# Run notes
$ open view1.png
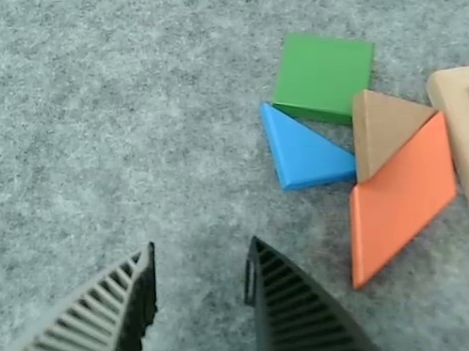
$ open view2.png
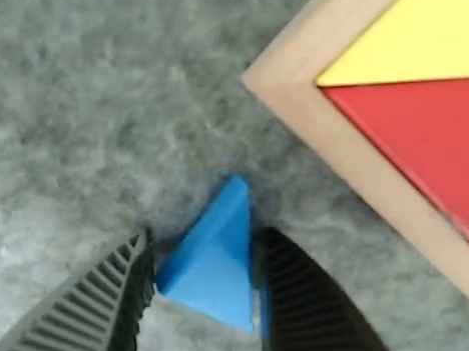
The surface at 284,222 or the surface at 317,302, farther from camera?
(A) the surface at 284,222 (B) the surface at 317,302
(A) the surface at 284,222
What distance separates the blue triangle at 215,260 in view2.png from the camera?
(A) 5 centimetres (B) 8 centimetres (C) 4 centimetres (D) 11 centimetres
(D) 11 centimetres
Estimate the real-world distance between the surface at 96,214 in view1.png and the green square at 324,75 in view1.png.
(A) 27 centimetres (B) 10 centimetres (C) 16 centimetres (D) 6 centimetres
(B) 10 centimetres
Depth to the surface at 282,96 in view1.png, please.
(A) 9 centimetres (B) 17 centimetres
(B) 17 centimetres
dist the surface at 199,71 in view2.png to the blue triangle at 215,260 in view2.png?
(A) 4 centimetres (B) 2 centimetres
(A) 4 centimetres
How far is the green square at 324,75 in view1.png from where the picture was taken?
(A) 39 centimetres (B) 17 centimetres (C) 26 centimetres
(B) 17 centimetres
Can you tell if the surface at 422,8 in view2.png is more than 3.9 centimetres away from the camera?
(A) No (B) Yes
(B) Yes
